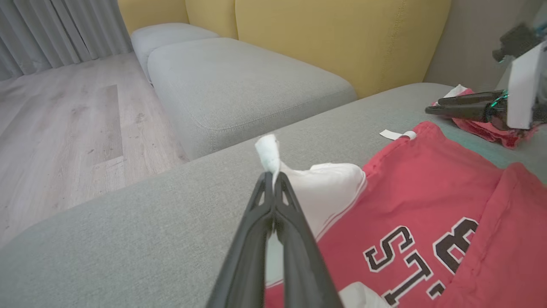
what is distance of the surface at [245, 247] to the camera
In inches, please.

about 2.6in

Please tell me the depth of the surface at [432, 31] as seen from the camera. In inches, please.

about 25.8in

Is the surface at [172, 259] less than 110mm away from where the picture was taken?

no

